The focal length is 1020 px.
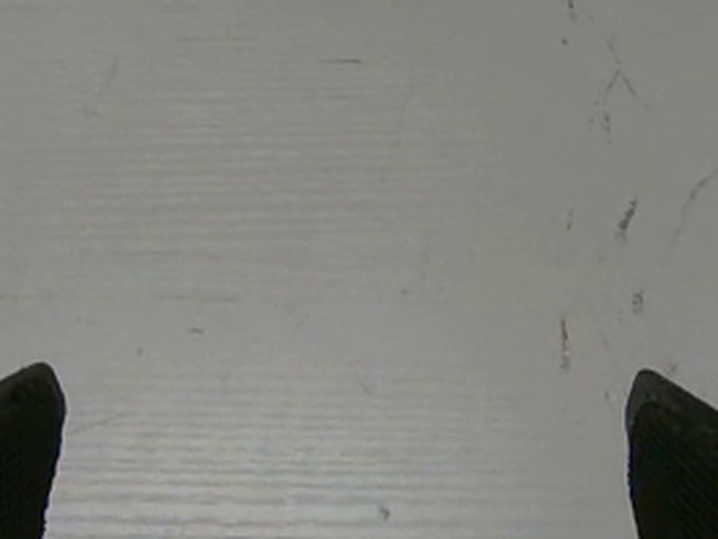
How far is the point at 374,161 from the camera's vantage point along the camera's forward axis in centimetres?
29.7

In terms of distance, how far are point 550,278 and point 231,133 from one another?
0.102m

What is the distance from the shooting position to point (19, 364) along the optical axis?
0.264 m

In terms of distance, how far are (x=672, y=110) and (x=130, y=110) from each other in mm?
163

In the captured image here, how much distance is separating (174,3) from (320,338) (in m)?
0.126

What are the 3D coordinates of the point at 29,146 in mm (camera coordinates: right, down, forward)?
(-96, -36, 297)

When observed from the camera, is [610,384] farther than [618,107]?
No

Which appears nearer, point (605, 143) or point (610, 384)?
point (610, 384)

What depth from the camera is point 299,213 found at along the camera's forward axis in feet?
0.943

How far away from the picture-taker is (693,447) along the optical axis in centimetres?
11.4

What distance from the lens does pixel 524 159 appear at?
297mm

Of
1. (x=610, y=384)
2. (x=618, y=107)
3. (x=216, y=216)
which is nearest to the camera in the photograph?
(x=610, y=384)

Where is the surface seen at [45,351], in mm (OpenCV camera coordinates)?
(-82, 21, 266)

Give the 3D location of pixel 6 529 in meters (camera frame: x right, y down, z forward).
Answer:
(-0.045, 0.033, 0.130)

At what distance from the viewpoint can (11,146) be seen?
11.69 inches

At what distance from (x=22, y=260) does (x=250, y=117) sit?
0.253ft

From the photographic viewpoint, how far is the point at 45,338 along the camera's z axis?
268 mm

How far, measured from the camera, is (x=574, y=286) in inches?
10.93

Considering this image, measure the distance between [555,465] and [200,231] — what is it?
11.5 cm

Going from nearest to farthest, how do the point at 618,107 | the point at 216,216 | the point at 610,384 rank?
1. the point at 610,384
2. the point at 216,216
3. the point at 618,107

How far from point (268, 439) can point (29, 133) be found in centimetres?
11.9

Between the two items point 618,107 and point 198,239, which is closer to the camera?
point 198,239

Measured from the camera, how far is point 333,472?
0.251 metres
